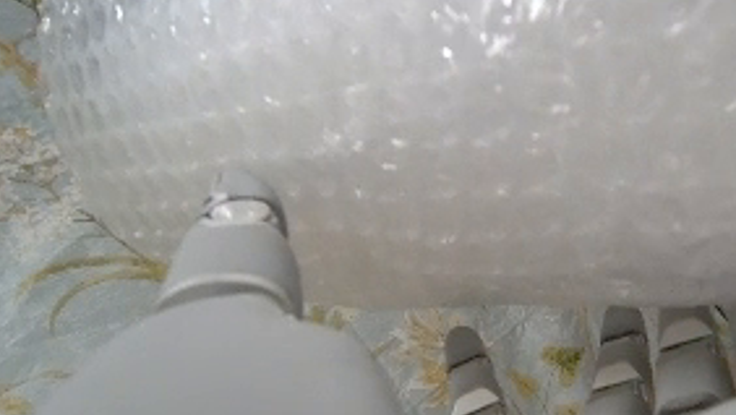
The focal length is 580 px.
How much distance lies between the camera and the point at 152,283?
1.653ft

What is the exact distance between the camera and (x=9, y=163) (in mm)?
548

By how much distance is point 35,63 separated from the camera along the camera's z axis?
616 mm

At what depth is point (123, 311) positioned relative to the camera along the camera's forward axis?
48.4cm

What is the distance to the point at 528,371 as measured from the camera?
1.859 ft

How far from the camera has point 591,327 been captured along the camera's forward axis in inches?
24.28

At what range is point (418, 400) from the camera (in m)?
0.516

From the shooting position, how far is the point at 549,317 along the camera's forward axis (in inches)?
24.08
